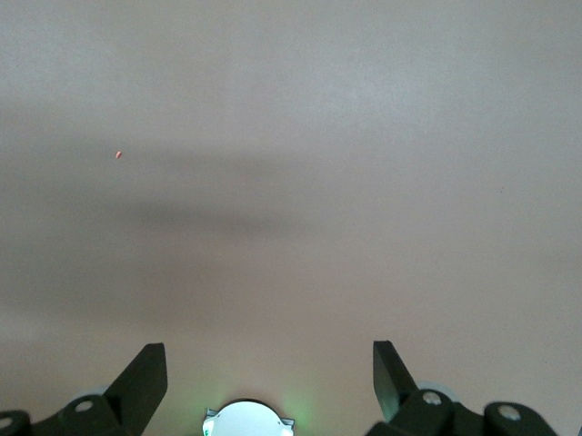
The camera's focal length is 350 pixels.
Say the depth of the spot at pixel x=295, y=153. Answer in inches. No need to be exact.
Roughly 23 inches.

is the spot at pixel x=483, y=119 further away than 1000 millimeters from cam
No.

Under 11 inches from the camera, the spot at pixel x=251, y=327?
No.

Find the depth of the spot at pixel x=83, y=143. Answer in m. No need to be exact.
Roughly 0.59 meters.

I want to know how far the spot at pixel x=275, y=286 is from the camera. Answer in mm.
Roughly 652 millimeters.

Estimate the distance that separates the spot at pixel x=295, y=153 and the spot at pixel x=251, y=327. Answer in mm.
Roughly 343 millimeters.

